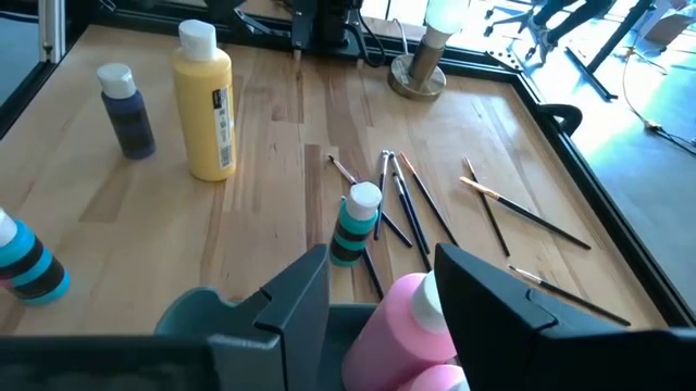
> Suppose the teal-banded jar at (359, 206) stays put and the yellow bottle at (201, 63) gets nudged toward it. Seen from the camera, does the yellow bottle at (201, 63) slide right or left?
right
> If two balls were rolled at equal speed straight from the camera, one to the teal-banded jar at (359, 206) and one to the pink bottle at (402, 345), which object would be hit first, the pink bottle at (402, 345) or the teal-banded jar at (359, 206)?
the pink bottle
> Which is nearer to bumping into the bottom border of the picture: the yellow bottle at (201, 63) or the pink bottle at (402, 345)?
the pink bottle
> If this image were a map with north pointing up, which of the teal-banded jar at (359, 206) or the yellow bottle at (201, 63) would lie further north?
the yellow bottle
